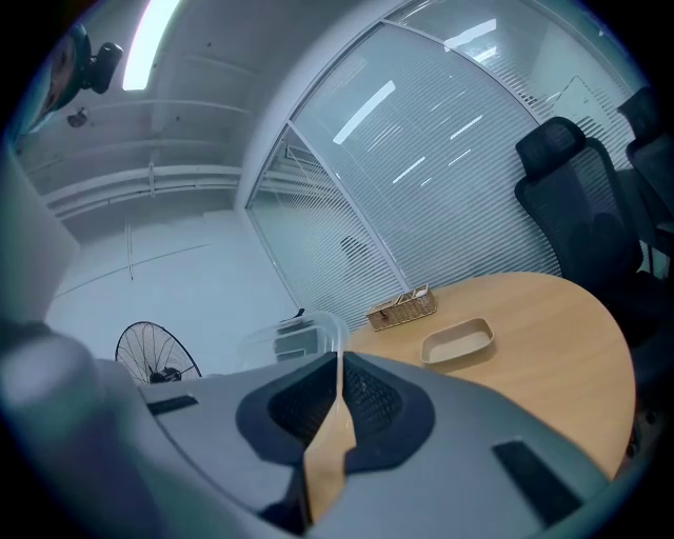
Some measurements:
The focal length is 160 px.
Depth estimate for point (237,136), please. I need it in feet. Number only.
Answer:
4.4
What's the range from the camera to point (212,167) (feet)? Number only.
Answer:
4.0
Straight-line distance, point (384,307) to point (237,136) (feet)? Number only.
Answer:
7.7
Let me know whether point (238,137) is farther from the camera than 2 feet.
Answer:
yes
